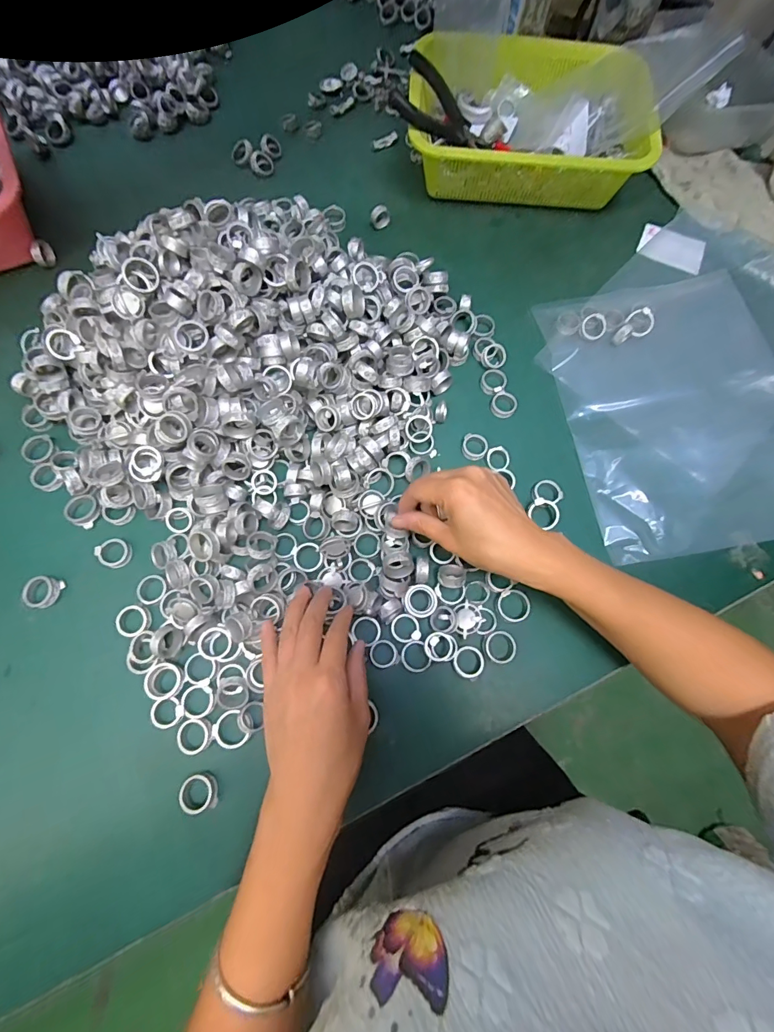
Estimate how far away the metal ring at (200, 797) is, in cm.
33.3
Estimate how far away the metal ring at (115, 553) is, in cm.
38.5
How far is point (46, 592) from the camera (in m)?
0.367
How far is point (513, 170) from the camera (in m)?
0.470
